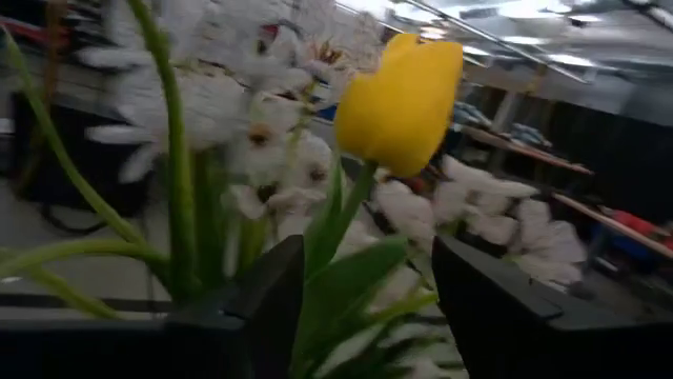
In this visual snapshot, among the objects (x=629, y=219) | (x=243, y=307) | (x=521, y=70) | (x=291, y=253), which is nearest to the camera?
(x=243, y=307)

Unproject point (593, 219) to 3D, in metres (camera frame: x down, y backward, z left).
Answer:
(0.220, -2.764, -2.090)

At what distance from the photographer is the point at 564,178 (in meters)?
3.890

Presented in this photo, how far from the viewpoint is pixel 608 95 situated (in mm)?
4332

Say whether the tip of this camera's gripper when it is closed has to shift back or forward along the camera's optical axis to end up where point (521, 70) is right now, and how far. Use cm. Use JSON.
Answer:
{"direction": "forward", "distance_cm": 451.3}

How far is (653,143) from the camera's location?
12.672ft

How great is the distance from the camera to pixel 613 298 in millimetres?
3255

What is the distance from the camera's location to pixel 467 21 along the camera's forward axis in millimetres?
4489

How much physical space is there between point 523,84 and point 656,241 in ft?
9.555

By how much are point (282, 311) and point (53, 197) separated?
2.357 meters

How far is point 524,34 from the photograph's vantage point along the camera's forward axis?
14.486ft

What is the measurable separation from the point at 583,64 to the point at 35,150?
18.571ft

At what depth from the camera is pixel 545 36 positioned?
438.1cm

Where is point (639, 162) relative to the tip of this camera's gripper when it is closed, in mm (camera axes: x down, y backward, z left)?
(-363, -3757, -3448)

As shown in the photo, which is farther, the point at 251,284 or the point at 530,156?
the point at 530,156

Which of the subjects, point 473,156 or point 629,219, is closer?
point 629,219

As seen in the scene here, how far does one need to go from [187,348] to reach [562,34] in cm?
560.4

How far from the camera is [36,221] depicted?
1.750m

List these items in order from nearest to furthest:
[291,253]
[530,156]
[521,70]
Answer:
[291,253]
[530,156]
[521,70]

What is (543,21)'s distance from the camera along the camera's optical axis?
4344 mm

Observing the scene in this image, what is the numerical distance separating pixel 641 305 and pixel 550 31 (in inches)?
132.68

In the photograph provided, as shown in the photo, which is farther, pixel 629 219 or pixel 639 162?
pixel 639 162

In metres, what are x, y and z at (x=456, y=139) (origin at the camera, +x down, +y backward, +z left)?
(-0.649, -4.154, -1.444)

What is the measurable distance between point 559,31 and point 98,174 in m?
5.254

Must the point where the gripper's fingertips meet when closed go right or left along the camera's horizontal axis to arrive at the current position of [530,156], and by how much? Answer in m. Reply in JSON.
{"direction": "right", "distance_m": 2.065}

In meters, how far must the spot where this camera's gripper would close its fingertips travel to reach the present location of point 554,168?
4.476

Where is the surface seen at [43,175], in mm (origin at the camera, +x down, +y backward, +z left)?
(-94, -1822, 1596)
